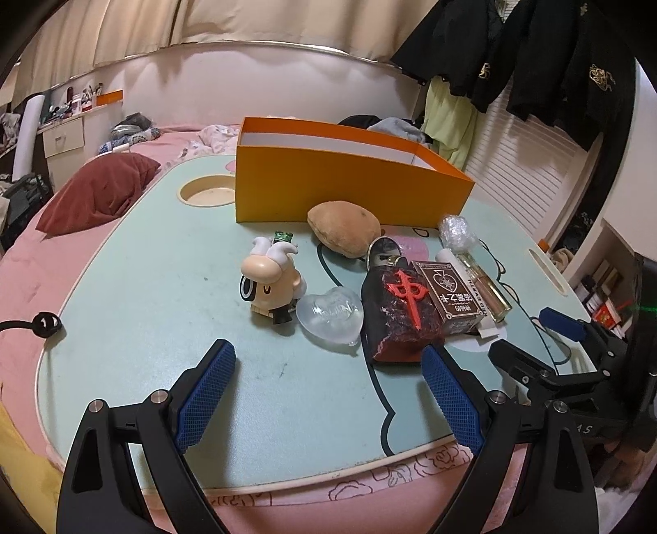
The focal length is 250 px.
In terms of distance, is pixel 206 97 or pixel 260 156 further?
pixel 206 97

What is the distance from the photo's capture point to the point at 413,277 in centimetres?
15.0

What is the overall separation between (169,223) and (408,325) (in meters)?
0.202

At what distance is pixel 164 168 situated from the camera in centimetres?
76.9

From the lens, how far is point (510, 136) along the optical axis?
0.696m

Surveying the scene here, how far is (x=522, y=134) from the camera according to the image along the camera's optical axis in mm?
636

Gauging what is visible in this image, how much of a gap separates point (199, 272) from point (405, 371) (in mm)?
144

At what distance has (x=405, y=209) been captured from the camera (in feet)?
0.780

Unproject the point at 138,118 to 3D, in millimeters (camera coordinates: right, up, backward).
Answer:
(-1098, 922, -954)

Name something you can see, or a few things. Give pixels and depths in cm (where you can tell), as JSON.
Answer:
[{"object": "red pillow", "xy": [97, 193]}, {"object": "green table", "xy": [156, 329], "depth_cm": 11.7}, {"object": "dark red block", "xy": [400, 310], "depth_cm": 12.7}, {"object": "small metal tin", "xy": [384, 251], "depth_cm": 17.0}, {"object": "brown plush potato", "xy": [343, 234], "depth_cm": 17.7}, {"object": "orange box", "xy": [349, 187], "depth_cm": 20.6}]

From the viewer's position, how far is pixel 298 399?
0.110m

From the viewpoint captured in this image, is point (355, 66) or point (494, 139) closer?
point (494, 139)

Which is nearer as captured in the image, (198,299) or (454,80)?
(198,299)

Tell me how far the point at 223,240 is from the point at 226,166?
0.547 feet

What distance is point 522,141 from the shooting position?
64.3cm

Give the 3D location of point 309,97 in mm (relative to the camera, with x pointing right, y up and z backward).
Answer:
(-96, 1042, -1209)

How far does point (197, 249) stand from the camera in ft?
0.560

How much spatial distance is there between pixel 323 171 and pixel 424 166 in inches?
8.12
